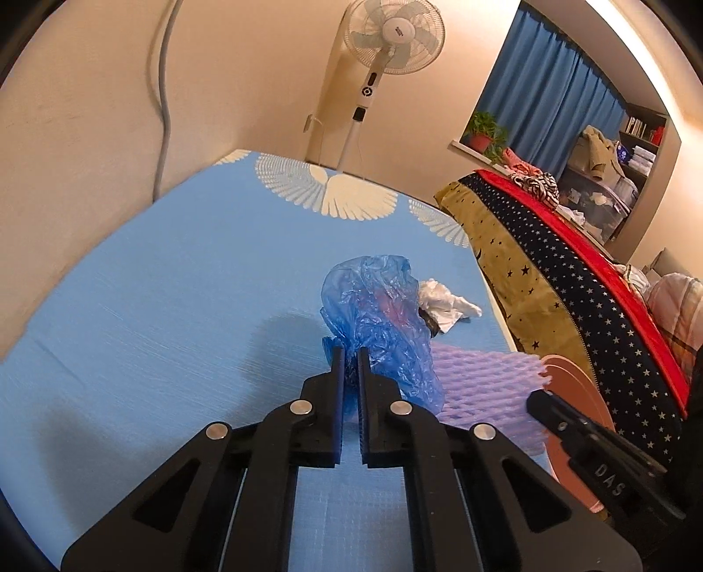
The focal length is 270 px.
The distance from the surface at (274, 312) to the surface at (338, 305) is 9.3 centimetres.
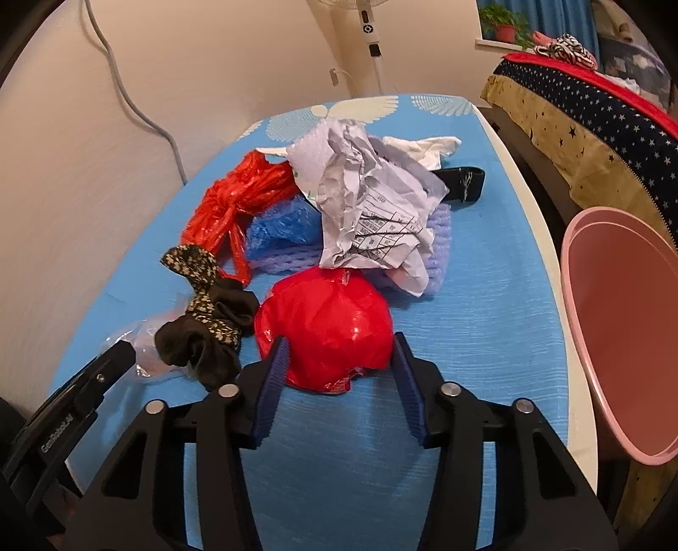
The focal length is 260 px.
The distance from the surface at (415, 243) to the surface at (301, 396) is 9.9 centimetres.
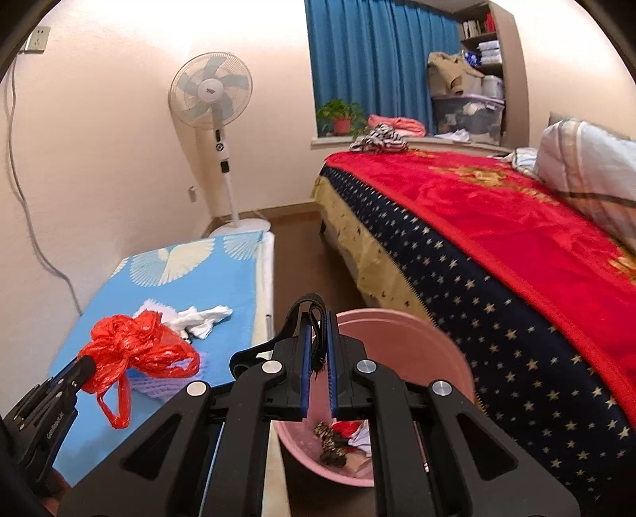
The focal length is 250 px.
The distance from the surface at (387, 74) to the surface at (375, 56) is 22.1 centimetres.
